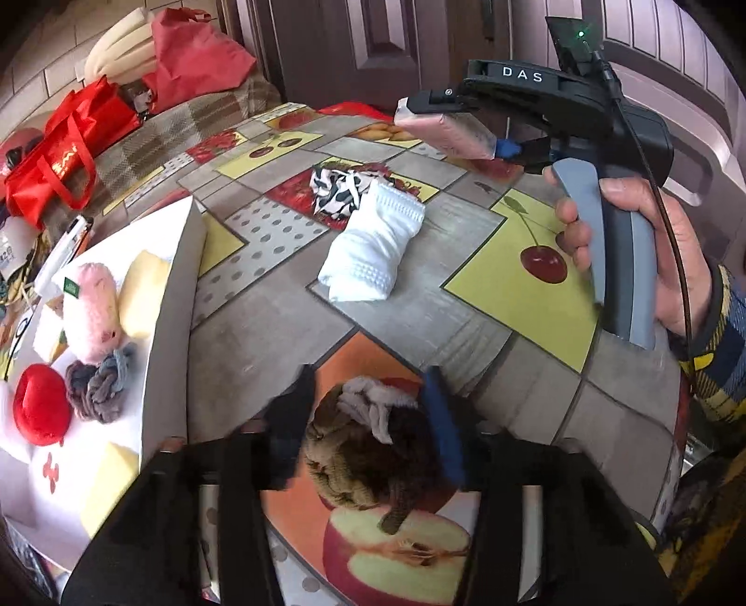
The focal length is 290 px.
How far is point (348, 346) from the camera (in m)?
0.154
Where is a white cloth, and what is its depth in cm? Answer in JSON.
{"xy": [358, 270], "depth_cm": 15.1}
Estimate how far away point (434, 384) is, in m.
0.108
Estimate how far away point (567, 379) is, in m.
0.124
